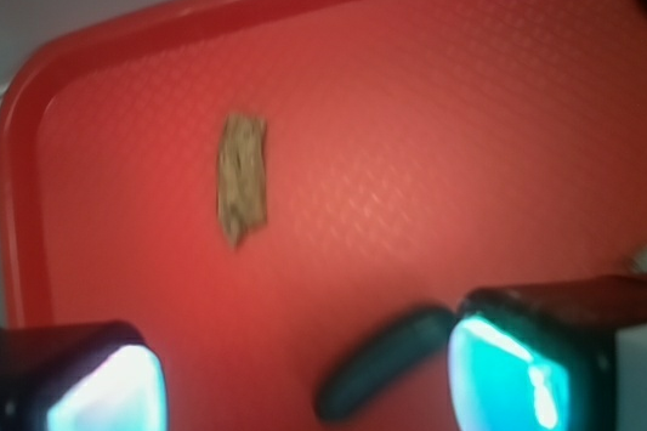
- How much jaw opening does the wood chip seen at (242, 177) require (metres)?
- about 0.023m
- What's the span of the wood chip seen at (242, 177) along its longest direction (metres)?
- about 0.063m
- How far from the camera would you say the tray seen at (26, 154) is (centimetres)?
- about 21.1cm
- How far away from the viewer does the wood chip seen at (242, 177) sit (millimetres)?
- about 192mm
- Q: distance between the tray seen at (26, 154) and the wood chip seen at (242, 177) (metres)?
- about 0.125m
